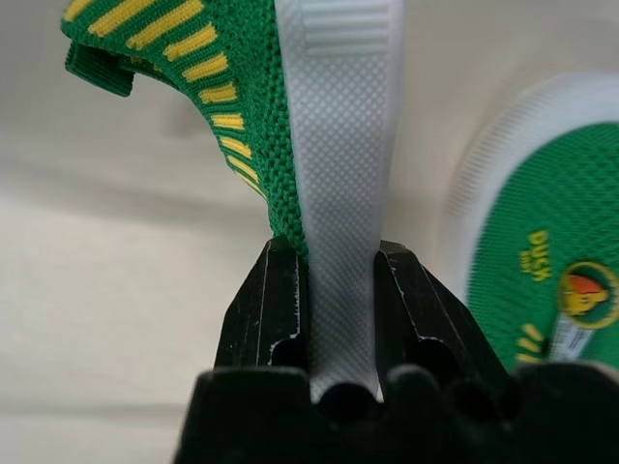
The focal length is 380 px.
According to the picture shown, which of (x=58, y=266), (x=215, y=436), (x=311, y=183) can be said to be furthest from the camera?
(x=58, y=266)

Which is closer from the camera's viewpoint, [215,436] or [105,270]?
[215,436]

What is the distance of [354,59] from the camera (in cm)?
6.7

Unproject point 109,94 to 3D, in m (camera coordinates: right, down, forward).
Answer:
(-0.060, -0.042, 0.116)

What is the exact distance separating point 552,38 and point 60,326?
21.0cm

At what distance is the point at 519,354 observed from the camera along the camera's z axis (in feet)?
0.475

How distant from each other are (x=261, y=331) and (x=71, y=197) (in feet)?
0.327

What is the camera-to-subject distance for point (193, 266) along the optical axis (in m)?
0.140

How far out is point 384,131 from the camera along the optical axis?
73mm

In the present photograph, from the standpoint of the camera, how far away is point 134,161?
0.412 ft

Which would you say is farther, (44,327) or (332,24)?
(44,327)

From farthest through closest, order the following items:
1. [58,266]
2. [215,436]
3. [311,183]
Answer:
[58,266] → [311,183] → [215,436]

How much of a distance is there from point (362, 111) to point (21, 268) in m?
0.129

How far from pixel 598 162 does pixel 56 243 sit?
0.635 feet

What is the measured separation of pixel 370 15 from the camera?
0.209ft

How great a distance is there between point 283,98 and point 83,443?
0.525ft

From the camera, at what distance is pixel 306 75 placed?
2.67 inches

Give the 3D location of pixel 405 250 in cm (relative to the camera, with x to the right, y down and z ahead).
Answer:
(2.2, 0.4, 8.3)

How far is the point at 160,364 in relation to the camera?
0.149m

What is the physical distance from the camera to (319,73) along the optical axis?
0.068 meters

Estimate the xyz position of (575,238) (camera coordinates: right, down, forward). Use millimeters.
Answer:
(101, 2, 140)

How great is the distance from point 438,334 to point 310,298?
29 millimetres

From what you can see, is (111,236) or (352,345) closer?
(352,345)
